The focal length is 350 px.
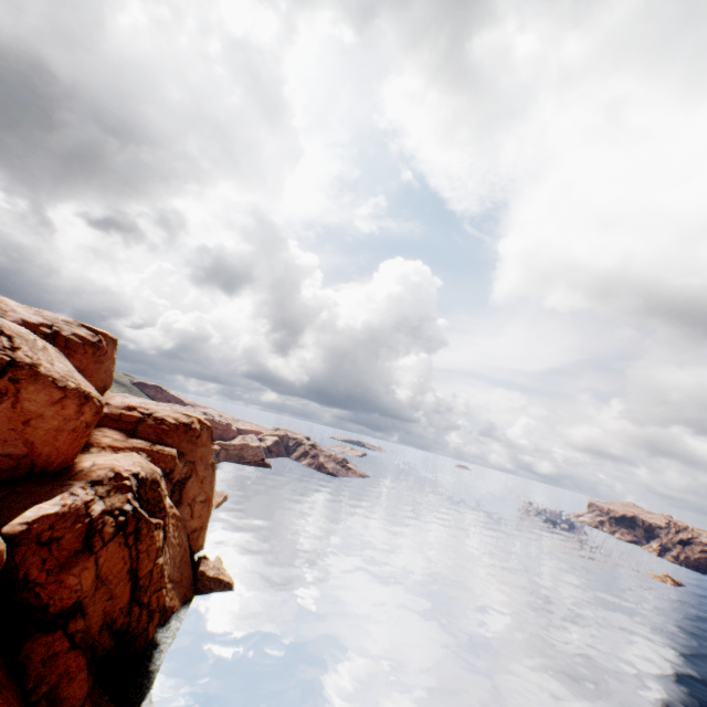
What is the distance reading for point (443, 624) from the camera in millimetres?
50688

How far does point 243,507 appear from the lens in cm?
7938

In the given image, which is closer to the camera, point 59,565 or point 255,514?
point 59,565

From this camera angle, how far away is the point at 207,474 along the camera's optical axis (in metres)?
56.5

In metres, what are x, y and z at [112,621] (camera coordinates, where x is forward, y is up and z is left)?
(29.23, -22.15, 19.96)

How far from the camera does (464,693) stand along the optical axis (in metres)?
38.0

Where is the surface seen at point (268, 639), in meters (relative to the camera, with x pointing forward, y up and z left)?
(38.88, -31.40, 9.29)

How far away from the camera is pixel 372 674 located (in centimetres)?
3738

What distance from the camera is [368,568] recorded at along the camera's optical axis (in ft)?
208

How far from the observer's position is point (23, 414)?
29266 millimetres

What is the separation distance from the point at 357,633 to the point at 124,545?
30.4 m

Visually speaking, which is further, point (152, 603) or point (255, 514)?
point (255, 514)

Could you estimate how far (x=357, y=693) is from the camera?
113 feet

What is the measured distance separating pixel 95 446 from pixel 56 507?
18495mm

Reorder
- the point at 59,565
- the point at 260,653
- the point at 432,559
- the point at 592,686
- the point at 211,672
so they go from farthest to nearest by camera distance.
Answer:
the point at 432,559 > the point at 592,686 > the point at 260,653 > the point at 211,672 > the point at 59,565

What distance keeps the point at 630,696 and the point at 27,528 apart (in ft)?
224

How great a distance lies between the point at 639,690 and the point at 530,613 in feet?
54.0

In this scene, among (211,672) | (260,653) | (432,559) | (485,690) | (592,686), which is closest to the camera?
(211,672)

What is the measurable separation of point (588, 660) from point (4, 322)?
8188cm

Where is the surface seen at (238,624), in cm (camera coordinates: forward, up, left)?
(3994, -3064, 1304)

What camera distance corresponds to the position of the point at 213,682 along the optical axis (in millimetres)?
31531

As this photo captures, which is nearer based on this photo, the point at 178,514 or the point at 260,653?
the point at 260,653

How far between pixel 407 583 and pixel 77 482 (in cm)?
5353
